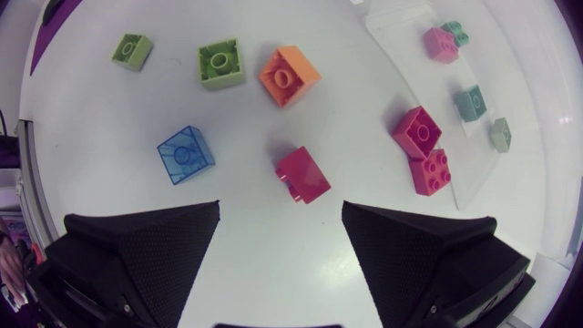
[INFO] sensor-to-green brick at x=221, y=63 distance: 145 mm
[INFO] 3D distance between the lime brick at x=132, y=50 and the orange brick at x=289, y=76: 154 mm
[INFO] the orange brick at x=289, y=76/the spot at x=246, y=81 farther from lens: The spot at x=246, y=81
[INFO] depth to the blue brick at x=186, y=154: 134 mm
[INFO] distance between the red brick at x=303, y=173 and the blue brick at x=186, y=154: 82 mm
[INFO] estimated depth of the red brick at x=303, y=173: 125 mm
